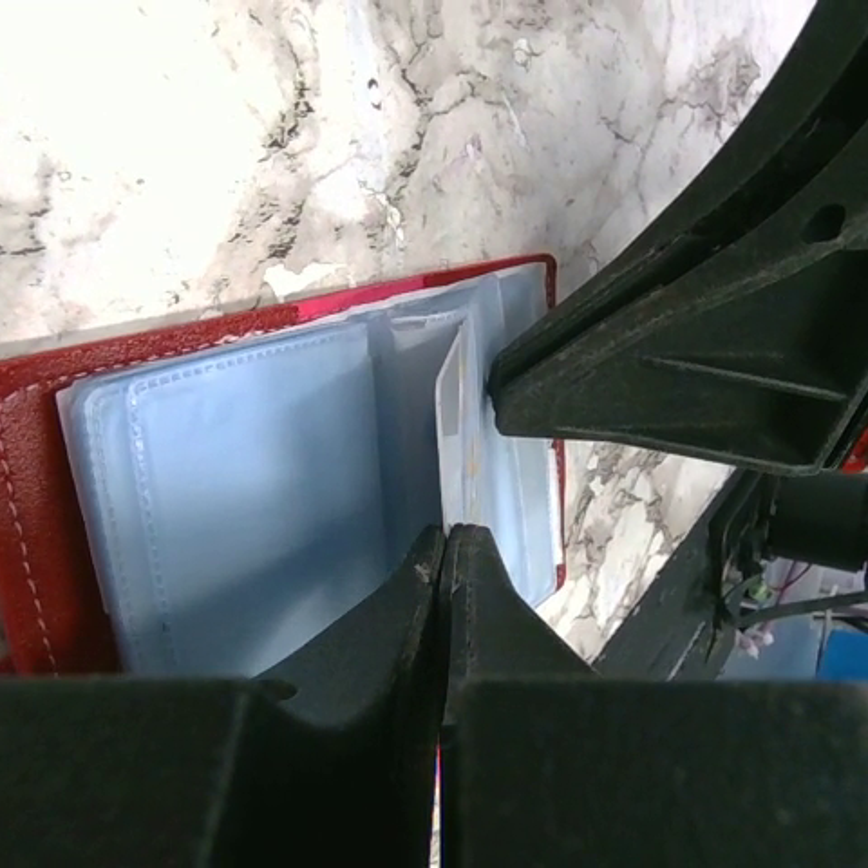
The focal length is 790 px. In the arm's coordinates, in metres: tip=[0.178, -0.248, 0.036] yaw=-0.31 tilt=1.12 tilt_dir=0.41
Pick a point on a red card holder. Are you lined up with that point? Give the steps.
Red card holder: pixel (20, 483)
Going straight down, the gripper lands at: (361, 520)
Error right in the image ≈ -0.063 m
Error up in the image ≈ 0.023 m
Image right, in the arm's axes = (cos(yaw), sin(yaw)) = (cos(-0.31), sin(-0.31)) = (0.952, -0.305)
Image up, in the arm's axes = (-sin(yaw), cos(yaw)) = (0.305, 0.952)
Move = error right × image right + error up × image up = -0.063 × (0.952, -0.305) + 0.023 × (0.305, 0.952) = (-0.053, 0.041) m
Goal = tip + move = (0.178, -0.248) + (-0.053, 0.041) = (0.125, -0.207) m
Distance to move = √((-0.053)² + 0.041²) = 0.067 m
Lined up (within 0.02 m)? 0.067 ≥ 0.02, so no
